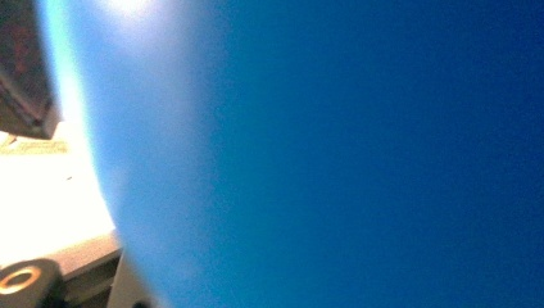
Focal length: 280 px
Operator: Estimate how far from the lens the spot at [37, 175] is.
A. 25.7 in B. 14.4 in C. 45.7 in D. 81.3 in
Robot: C
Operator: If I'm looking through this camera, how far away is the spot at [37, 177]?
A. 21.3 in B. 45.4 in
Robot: B
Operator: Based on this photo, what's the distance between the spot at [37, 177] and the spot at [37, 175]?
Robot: 0.6 in
